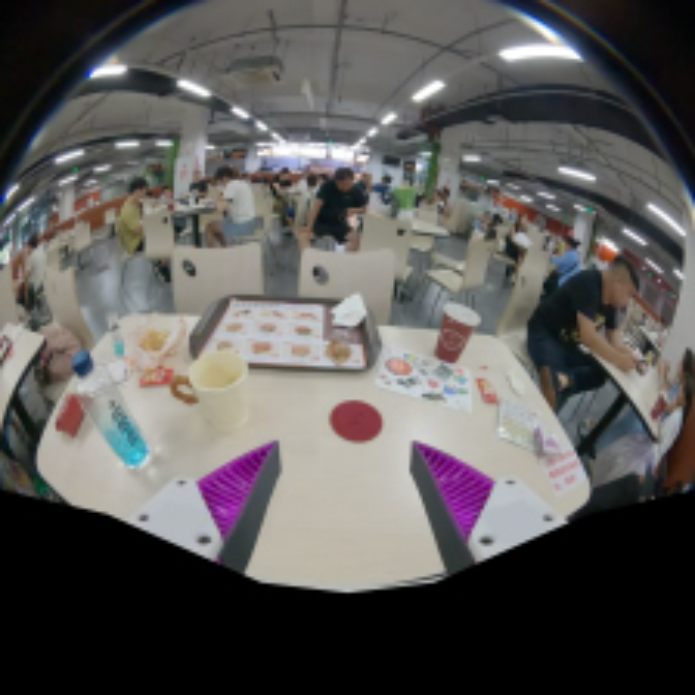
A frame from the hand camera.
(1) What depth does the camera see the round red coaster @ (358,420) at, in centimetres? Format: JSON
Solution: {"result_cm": 45.5}
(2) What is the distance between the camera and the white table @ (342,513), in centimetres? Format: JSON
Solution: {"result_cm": 31.6}
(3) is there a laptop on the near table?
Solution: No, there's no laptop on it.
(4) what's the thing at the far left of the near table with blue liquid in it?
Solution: a clear plastic bottle
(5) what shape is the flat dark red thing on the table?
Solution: round, like a disc
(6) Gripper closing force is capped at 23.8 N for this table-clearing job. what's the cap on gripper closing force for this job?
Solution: It's capped at 23.8 N.
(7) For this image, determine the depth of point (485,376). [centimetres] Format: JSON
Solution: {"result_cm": 59.9}
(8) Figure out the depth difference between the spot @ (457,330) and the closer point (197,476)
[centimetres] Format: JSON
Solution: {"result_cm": 24.9}
